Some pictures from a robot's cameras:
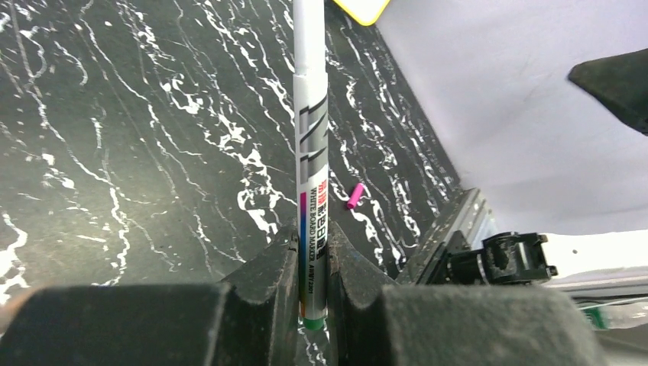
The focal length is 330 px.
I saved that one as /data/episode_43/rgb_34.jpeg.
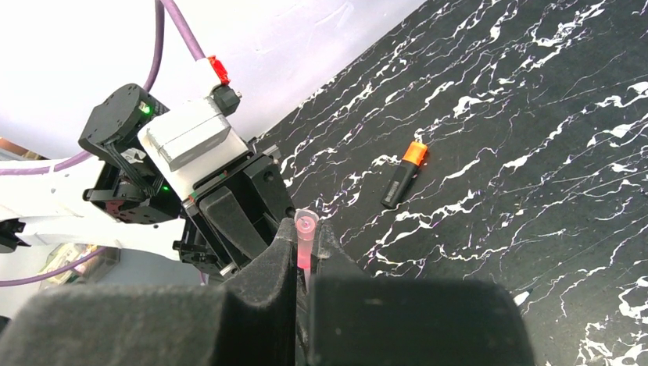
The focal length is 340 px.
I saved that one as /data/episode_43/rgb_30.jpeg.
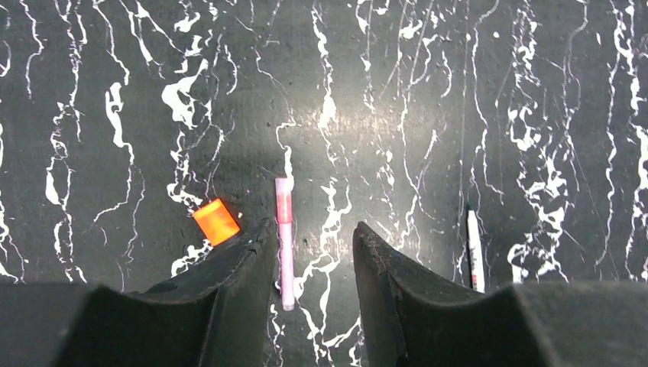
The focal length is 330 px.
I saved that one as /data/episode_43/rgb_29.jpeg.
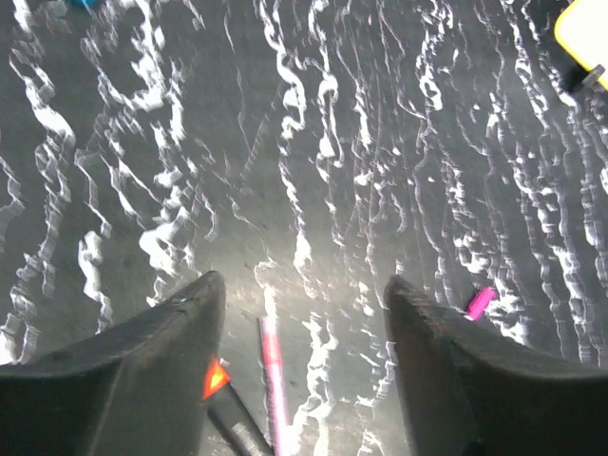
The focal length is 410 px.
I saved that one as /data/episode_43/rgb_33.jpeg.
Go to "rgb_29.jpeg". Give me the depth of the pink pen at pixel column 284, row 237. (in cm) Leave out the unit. 28.9
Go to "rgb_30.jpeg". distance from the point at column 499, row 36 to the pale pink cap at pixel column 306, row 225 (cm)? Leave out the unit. 54.4
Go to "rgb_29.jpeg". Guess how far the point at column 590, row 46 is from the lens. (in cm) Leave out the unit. 30.6
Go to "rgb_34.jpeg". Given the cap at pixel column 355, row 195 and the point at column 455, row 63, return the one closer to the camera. cap at pixel column 355, row 195
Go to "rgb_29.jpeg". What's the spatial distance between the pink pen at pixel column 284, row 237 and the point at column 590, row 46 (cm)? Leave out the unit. 33.5
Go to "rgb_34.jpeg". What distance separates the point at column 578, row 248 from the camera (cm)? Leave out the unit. 45.0
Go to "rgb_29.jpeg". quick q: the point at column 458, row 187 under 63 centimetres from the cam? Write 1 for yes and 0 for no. 1
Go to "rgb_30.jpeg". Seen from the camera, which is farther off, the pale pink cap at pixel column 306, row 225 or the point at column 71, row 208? point at column 71, row 208
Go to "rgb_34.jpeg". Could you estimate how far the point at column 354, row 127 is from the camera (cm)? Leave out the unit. 52.7
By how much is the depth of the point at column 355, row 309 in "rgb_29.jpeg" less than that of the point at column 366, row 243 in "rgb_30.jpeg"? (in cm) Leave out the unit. 17.7
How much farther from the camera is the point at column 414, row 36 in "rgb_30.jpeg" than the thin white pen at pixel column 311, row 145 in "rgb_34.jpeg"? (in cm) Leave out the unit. 53.0
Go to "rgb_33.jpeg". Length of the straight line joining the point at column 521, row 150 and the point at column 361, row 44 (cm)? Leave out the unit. 23.2
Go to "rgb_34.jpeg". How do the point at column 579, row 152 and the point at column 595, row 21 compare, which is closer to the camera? point at column 595, row 21
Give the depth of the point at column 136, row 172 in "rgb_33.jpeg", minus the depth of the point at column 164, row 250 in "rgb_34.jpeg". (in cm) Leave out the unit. 8.2
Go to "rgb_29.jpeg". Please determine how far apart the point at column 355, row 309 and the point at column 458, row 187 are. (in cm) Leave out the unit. 15.0
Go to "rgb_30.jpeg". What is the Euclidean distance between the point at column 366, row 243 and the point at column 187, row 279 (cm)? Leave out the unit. 38.2
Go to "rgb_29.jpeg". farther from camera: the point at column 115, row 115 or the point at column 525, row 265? point at column 525, row 265
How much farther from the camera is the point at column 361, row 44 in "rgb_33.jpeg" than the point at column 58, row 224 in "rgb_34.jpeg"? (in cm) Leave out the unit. 23.3
